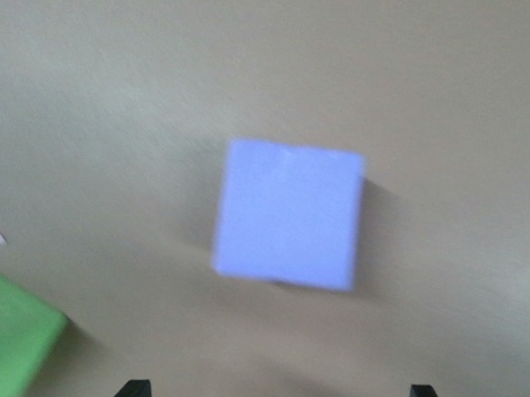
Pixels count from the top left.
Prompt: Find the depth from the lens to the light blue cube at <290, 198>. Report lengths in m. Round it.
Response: around 0.19 m

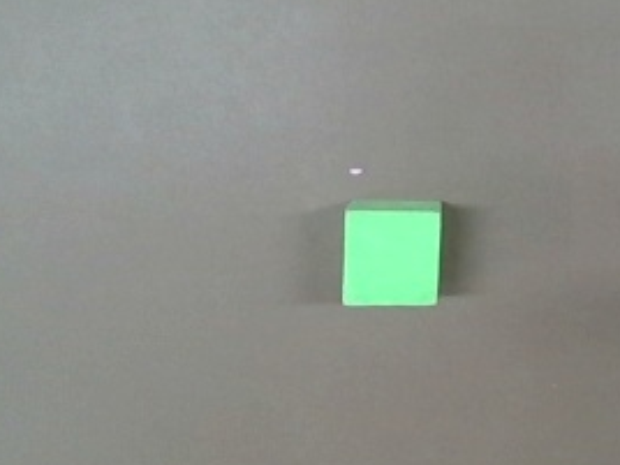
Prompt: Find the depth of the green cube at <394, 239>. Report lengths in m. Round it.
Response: around 0.56 m

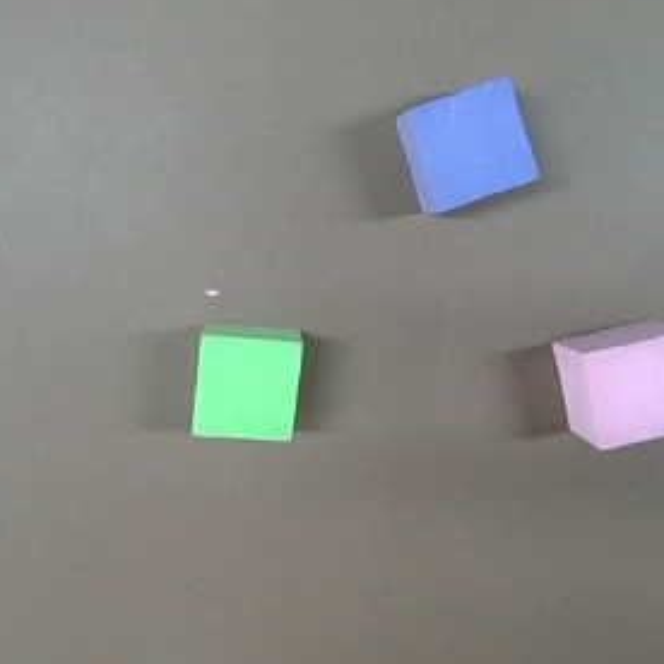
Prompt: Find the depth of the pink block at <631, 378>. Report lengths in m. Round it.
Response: around 0.53 m

